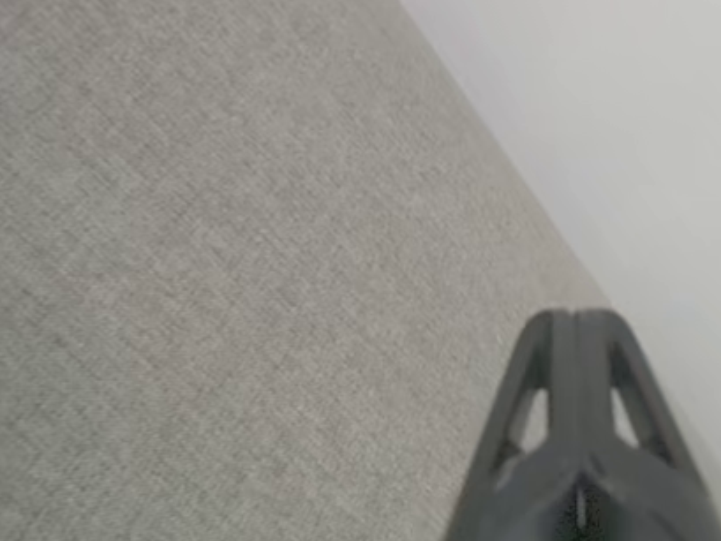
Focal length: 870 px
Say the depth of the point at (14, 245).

21.2 centimetres.

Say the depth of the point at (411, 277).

32.3 centimetres.

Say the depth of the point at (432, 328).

32.0 centimetres.

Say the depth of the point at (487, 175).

42.3 centimetres.

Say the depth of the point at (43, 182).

22.4 centimetres.

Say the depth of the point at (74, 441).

20.5 centimetres.

